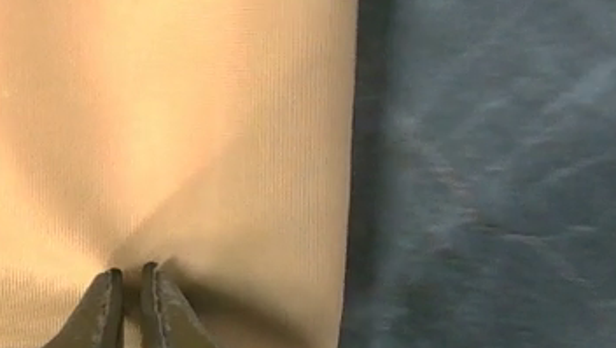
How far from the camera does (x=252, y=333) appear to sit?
14.4 centimetres

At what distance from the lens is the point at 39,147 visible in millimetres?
141

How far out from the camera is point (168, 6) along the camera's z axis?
0.458 feet

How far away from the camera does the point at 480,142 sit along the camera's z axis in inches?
5.58

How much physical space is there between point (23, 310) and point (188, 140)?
4.9cm

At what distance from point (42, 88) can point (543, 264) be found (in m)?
0.097

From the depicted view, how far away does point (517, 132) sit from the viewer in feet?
0.462

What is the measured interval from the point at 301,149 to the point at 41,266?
56 mm

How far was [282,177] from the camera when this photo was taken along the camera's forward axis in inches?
5.53

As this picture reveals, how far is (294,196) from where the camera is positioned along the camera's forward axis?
14.0 cm

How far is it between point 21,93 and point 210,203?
0.043 metres

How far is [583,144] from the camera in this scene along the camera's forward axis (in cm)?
14.0

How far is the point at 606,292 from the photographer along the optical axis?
0.469ft

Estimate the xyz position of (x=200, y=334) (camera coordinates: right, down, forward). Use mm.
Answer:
(-15, 23, 106)

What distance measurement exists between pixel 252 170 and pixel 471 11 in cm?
4.6

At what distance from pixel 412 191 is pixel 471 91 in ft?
0.066

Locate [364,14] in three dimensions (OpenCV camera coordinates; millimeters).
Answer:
(9, -28, 141)

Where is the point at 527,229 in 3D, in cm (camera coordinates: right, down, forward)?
(3.7, 1.0, 14.3)
